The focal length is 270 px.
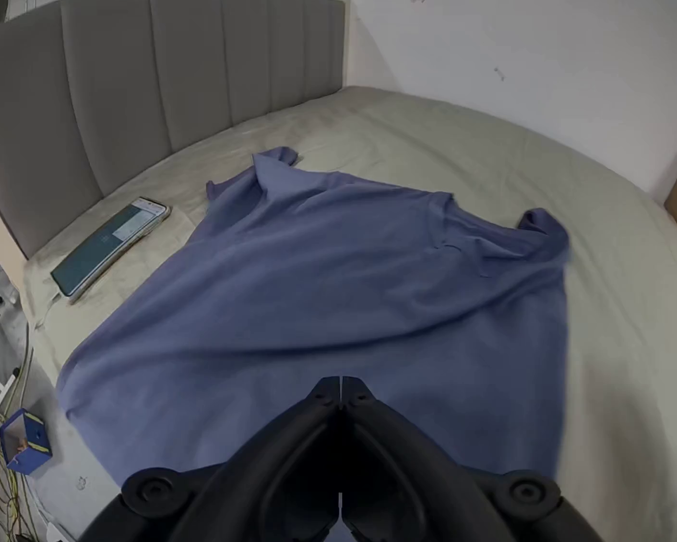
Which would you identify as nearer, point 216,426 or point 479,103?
point 216,426

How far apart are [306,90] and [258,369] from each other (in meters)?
0.823

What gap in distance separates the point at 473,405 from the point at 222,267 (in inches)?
8.56

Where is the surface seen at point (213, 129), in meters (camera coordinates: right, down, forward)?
(-0.263, -0.294, 0.485)

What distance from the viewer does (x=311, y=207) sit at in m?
0.291

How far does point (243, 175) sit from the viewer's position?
1.043ft

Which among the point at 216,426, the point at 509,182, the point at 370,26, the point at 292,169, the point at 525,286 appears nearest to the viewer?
the point at 216,426

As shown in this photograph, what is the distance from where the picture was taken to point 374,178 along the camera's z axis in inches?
13.86

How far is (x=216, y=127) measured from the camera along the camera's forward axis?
0.488m

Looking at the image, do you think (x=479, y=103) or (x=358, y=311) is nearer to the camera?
(x=358, y=311)

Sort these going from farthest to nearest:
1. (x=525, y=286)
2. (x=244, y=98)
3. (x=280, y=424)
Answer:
(x=244, y=98) > (x=525, y=286) > (x=280, y=424)

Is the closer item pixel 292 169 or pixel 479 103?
pixel 292 169

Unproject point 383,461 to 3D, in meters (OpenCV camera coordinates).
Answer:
(0.012, 0.052, 0.062)

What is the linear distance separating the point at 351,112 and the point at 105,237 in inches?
23.16

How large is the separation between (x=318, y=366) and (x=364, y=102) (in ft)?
2.529

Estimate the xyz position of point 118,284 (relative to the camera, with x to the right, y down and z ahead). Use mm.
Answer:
(-212, 15, 208)

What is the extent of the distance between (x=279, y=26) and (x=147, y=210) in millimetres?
578

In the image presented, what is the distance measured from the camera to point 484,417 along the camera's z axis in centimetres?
14.7

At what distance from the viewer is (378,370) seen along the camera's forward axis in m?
0.172

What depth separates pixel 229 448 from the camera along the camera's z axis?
12.7 cm

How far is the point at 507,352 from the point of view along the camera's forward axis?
18.0cm

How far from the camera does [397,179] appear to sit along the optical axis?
0.352m

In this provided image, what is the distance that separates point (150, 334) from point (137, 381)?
3.8 cm
